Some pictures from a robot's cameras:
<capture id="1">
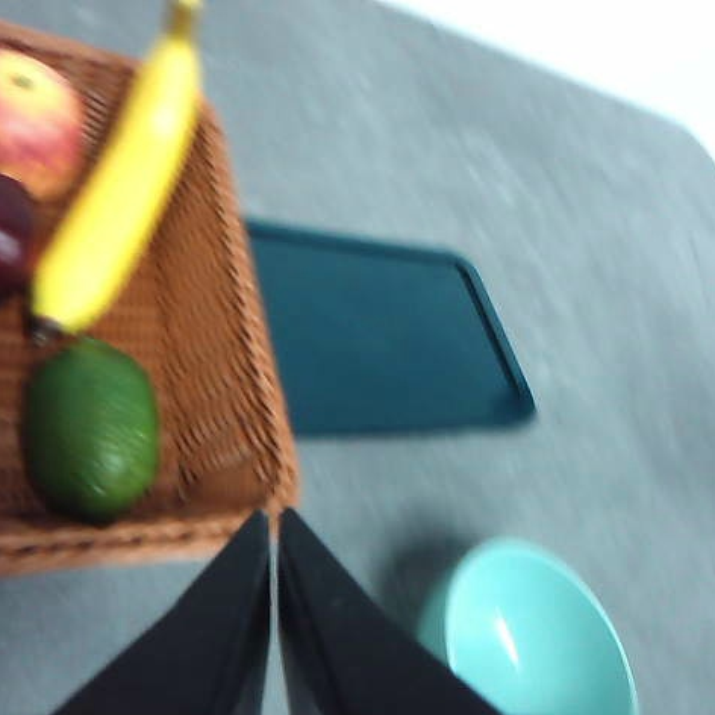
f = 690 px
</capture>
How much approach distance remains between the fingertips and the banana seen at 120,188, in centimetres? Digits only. 26.1
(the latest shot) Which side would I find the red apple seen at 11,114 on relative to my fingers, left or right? left
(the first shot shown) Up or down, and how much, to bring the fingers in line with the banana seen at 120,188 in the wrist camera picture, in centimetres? up: 3.2
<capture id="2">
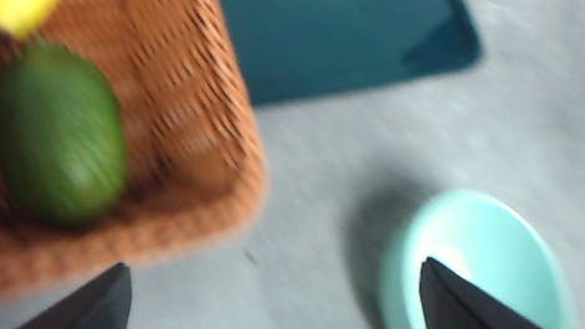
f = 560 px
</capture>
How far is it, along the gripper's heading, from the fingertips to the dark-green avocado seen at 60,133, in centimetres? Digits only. 11.6
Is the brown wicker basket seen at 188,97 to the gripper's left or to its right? left
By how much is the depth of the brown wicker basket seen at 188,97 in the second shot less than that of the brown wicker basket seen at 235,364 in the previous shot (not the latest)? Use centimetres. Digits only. 5.1
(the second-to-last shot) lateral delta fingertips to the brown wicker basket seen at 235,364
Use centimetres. left: 2.1
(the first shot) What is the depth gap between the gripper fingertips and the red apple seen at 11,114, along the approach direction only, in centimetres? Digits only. 24.1
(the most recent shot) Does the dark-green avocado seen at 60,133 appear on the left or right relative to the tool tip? left
